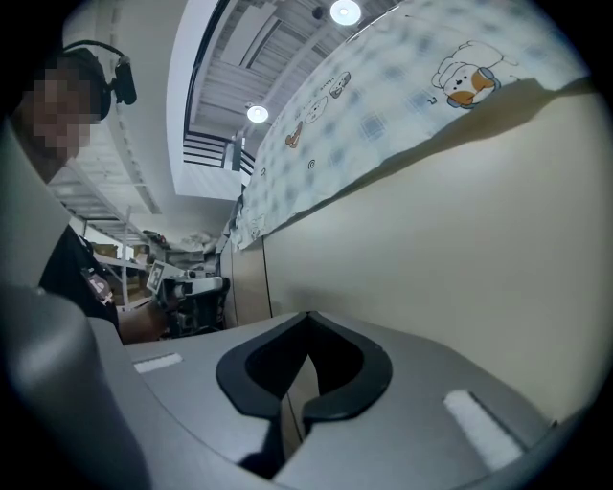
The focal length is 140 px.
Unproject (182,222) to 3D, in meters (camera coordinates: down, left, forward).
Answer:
(-0.400, 2.467, 2.315)

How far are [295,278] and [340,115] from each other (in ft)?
1.14

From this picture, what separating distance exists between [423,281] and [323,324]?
0.12 m

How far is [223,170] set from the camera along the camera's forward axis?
2.18 meters

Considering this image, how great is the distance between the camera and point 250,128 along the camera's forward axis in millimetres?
3306

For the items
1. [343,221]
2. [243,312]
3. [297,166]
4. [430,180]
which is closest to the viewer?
[430,180]

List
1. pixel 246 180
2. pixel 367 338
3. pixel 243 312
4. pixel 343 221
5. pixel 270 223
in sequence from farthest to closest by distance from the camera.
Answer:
pixel 246 180 → pixel 243 312 → pixel 270 223 → pixel 343 221 → pixel 367 338

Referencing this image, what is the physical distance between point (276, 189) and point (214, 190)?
2289 millimetres

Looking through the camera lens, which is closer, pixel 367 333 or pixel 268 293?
pixel 367 333

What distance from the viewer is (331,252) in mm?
241

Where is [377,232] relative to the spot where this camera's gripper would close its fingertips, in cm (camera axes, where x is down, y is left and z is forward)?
(-6.7, -9.7, 6.9)

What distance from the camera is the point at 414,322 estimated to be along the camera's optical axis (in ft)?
0.43

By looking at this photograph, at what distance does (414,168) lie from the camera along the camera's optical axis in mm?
134

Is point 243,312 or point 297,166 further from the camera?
point 243,312

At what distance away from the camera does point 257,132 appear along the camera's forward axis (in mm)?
3387

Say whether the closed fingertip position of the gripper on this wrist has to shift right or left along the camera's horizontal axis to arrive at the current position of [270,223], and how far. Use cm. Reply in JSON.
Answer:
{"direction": "left", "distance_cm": 10.2}

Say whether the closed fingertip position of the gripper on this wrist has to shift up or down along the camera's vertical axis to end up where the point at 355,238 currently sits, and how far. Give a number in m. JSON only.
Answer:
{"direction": "up", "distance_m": 0.059}

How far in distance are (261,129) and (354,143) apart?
4699 mm

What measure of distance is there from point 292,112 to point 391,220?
429 mm

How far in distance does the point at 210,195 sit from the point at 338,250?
2499 mm

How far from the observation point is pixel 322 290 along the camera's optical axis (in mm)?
258

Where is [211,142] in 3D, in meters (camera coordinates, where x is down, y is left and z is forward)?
(-1.947, 1.863, 2.151)

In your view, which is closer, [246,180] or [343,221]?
[343,221]

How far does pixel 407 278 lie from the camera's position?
14.3 centimetres

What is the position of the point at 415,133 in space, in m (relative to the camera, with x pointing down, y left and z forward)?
(-0.121, -0.118, 0.114)

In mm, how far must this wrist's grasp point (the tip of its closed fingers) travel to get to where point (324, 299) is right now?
160

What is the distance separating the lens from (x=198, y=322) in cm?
24.3
